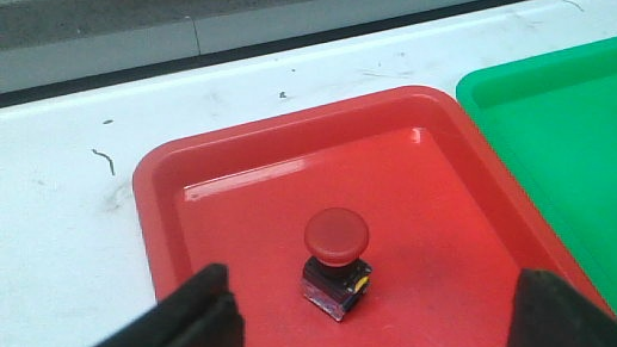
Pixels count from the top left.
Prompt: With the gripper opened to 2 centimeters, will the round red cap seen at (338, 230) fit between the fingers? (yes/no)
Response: No.

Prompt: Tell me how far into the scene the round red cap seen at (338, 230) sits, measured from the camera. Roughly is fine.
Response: That's 13 inches.

